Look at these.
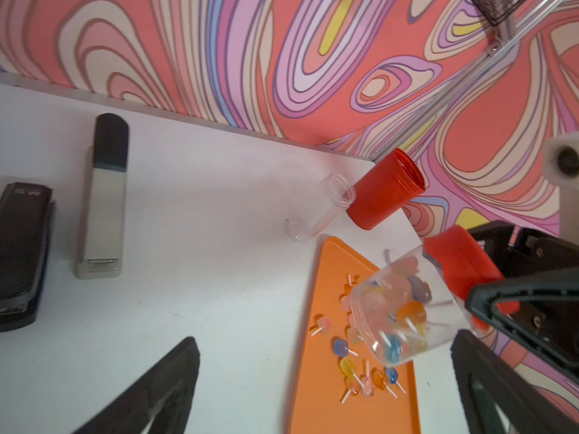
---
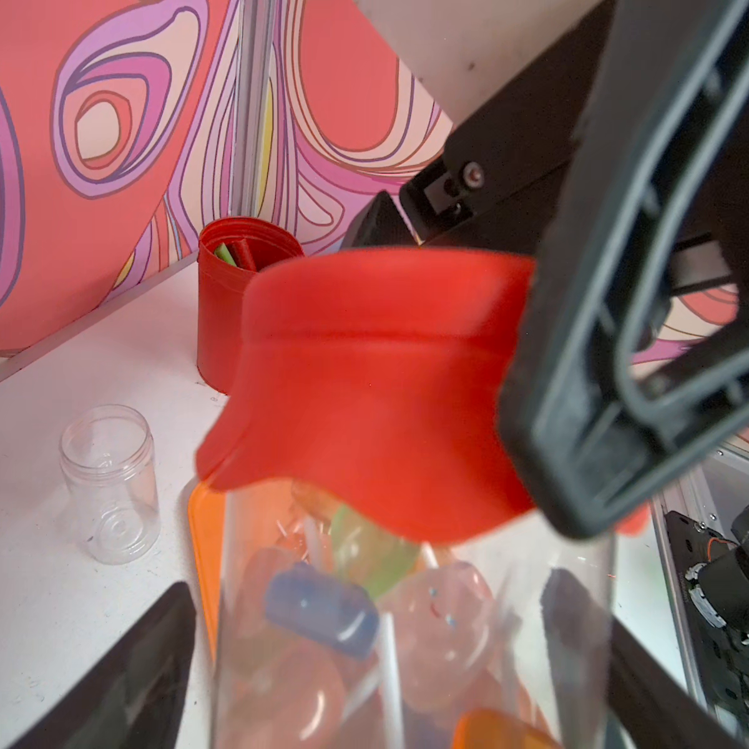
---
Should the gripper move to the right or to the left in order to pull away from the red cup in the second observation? right
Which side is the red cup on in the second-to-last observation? right
